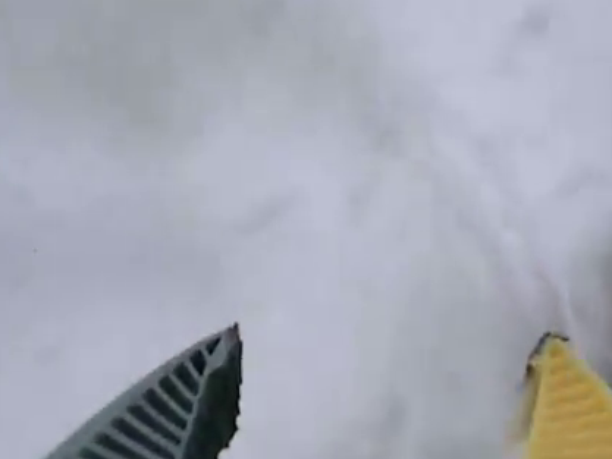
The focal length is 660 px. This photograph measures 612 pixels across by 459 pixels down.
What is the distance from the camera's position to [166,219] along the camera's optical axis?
17.0cm

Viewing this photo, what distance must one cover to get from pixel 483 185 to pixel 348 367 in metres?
0.063

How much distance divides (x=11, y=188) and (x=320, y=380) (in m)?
0.096

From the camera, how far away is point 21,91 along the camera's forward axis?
0.158 m

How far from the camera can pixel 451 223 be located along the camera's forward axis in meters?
0.186

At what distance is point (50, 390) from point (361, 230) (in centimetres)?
9.2

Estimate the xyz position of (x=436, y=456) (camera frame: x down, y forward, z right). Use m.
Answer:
(0.067, 0.198, 0.038)

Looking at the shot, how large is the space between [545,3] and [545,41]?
10mm

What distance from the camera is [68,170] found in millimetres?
164

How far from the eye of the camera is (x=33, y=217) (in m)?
0.164

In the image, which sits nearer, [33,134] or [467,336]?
[33,134]

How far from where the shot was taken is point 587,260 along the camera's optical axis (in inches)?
7.71

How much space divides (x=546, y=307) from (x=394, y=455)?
62 millimetres

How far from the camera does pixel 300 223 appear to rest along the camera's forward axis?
0.178 m

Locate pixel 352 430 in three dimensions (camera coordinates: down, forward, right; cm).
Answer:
(5.7, 19.2, 1.3)

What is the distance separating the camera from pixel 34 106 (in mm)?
159

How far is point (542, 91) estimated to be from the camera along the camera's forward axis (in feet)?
0.603

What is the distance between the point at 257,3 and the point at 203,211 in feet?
0.180

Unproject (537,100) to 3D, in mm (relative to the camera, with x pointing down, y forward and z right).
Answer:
(-36, 184, 64)
